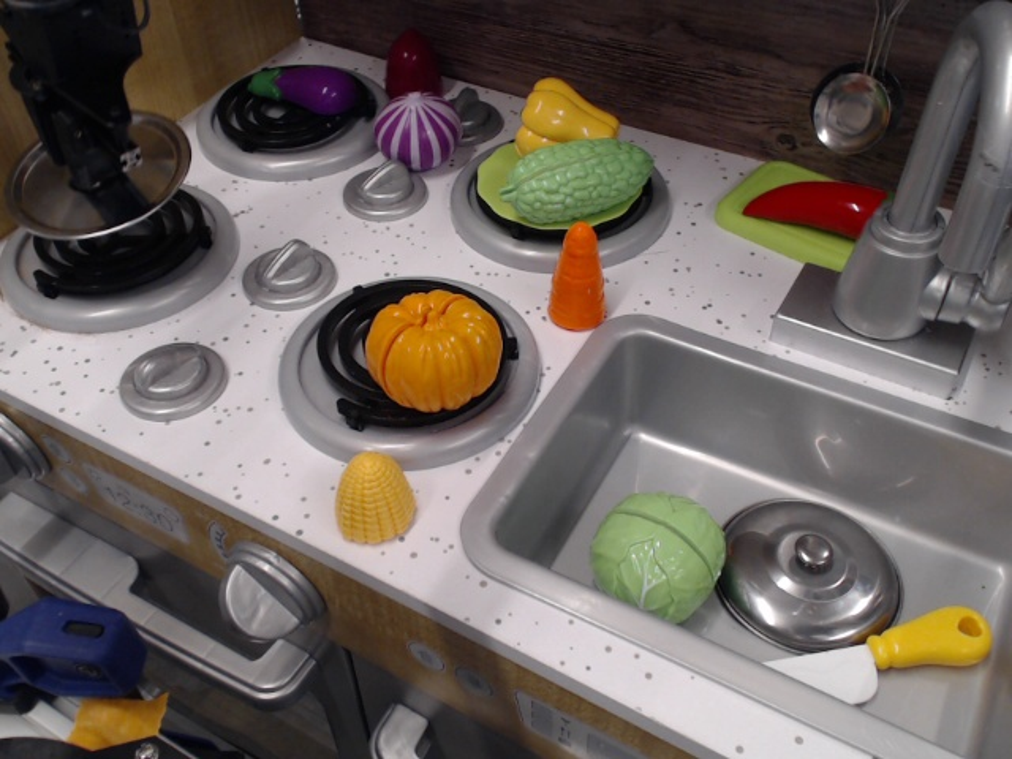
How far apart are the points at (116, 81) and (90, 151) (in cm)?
3.7
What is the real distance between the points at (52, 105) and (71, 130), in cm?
4.2
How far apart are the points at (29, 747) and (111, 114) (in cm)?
28.2
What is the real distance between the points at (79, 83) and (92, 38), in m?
0.02
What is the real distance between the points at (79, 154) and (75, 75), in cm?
3.7
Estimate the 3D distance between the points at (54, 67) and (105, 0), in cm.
3.8
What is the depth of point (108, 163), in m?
0.49
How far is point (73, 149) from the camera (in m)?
0.46
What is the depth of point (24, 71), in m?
0.46
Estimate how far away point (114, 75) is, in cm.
44.8
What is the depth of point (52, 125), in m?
0.48
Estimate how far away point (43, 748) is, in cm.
26.2
